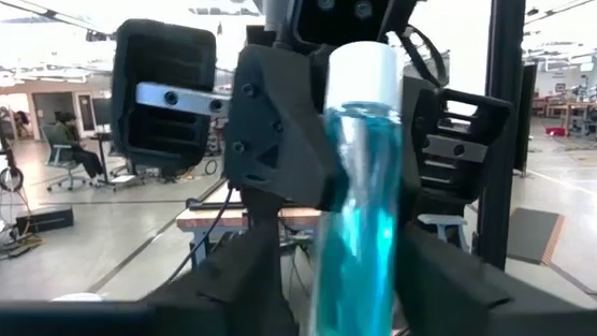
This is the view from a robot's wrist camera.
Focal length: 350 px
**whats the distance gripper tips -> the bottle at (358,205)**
Approximately 0.8 inches

